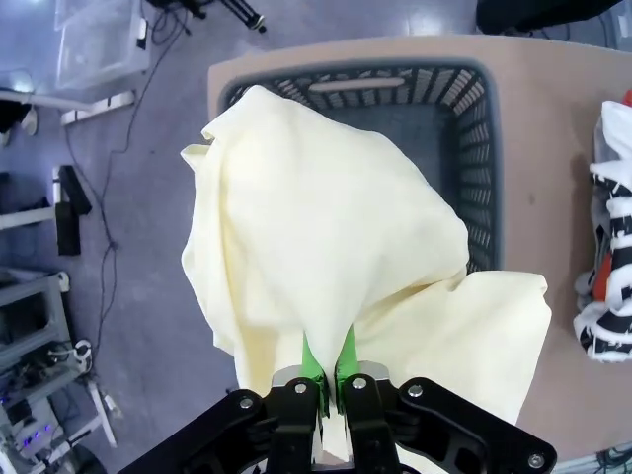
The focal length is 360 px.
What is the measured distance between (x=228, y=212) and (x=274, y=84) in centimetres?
17.7

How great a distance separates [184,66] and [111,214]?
2.497ft

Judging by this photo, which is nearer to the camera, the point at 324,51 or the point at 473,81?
the point at 473,81

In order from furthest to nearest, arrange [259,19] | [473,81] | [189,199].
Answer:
[189,199]
[259,19]
[473,81]

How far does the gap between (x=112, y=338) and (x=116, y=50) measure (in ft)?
4.753

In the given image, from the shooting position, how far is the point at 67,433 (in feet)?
6.304

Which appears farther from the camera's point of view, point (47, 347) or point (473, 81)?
point (47, 347)

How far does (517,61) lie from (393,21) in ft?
3.227

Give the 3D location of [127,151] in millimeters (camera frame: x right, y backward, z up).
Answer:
(-841, -1431, 387)

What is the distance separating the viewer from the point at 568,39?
99.3 centimetres

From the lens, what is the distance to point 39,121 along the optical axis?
5.059ft

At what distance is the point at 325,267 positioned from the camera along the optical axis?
128 millimetres

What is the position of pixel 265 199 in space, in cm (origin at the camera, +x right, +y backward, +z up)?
(-1.9, -13.7, 1.4)

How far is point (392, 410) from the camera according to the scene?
95 mm

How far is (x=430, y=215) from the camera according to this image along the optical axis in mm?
136

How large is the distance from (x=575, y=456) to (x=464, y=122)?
1.763 feet

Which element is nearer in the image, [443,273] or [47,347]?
[443,273]

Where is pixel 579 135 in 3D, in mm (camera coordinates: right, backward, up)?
(308, -323, 118)

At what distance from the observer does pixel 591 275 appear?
0.324 metres

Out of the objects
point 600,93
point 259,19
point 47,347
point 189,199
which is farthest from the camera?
point 47,347

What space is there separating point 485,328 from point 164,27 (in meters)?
1.684

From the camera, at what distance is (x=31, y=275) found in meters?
1.523

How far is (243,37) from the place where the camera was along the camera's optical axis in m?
1.240
